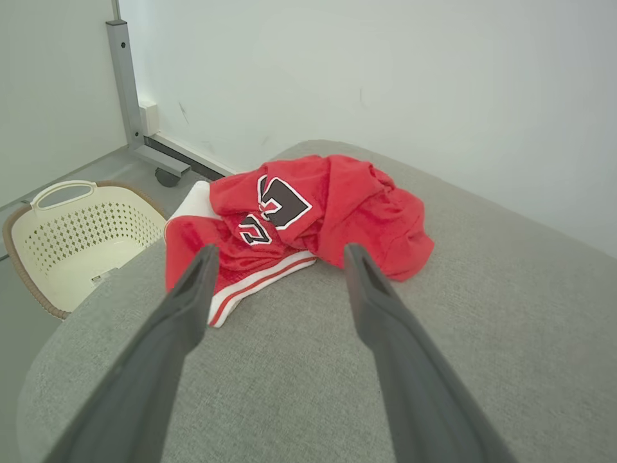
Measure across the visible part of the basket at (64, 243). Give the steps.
Real size ≈ 25.5 cm
Opposite edges: (22, 280), (131, 187)
Size in pixels = √((131 - 22)² + (280 - 187)²) = 143 px
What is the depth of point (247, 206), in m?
0.277
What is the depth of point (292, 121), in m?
0.678
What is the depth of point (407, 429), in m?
0.062
